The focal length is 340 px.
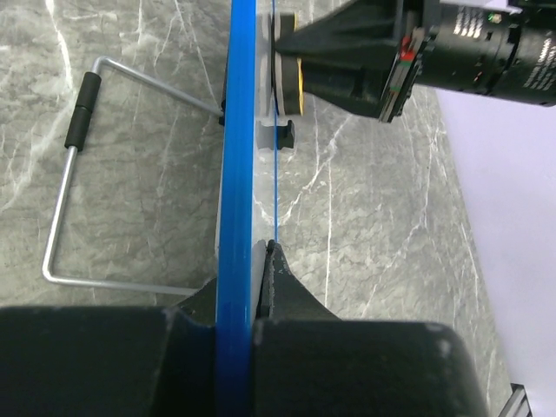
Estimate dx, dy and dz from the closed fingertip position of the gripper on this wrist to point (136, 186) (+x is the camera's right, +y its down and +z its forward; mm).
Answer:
(-91, -34, 85)

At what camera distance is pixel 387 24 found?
0.220 metres

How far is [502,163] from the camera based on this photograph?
24.51 inches

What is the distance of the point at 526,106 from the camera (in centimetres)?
59.2

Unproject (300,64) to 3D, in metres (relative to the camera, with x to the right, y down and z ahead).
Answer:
(0.016, -0.099, 0.229)

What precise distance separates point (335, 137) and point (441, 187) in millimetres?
278

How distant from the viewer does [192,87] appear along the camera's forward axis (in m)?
0.282

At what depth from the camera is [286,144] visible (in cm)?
31.3

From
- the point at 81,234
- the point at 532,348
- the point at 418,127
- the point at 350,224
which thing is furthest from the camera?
the point at 532,348

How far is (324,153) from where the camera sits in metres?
0.381

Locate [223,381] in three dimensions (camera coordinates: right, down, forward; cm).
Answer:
(-1.0, 3.1, 6.1)

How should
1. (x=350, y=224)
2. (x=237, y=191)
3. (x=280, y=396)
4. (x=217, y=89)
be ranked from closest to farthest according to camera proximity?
(x=280, y=396) < (x=237, y=191) < (x=217, y=89) < (x=350, y=224)

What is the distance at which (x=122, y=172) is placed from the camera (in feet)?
0.753

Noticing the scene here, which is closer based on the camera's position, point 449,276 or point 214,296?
point 214,296

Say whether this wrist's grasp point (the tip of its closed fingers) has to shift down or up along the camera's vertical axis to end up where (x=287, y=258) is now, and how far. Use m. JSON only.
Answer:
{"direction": "down", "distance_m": 0.026}

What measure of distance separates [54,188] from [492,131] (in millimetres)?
703

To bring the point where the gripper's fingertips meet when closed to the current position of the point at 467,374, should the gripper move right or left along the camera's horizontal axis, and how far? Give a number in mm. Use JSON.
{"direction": "right", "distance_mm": 24}

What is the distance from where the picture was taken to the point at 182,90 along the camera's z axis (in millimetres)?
274

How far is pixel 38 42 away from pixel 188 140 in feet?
0.362

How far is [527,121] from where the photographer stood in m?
0.591

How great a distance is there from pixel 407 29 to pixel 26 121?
0.244 metres

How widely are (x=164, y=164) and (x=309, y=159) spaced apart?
0.533 ft

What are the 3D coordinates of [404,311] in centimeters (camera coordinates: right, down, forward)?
(15.9, 12.5, 42.1)

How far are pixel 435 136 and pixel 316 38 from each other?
459mm

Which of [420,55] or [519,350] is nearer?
[420,55]

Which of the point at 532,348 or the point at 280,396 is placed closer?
the point at 280,396

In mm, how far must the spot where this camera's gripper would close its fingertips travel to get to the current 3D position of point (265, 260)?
31
